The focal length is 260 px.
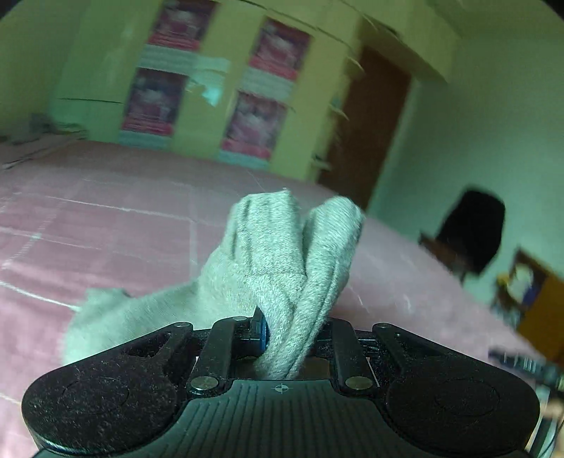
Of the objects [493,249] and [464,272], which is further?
[464,272]

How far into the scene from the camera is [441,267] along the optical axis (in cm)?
69.6

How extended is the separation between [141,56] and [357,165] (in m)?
2.37

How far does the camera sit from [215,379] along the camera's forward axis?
0.06 meters

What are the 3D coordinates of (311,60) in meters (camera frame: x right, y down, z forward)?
(0.222, -1.382, 1.627)

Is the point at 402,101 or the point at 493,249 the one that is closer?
the point at 493,249

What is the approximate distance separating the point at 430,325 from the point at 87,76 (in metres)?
2.13

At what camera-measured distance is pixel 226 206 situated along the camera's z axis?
2.061ft

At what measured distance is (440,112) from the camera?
7.478 feet

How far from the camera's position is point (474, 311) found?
48.2 cm

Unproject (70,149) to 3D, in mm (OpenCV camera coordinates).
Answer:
(-846, -377, 743)

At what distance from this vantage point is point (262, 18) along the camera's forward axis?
1346 millimetres

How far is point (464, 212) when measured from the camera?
1.84 meters

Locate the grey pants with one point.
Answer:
(279, 268)

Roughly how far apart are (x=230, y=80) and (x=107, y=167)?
126.1 cm

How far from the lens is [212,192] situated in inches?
27.25

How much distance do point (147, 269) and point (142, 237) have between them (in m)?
0.09

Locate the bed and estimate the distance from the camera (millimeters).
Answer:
[106, 229], 369 millimeters

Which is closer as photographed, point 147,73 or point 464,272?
point 147,73
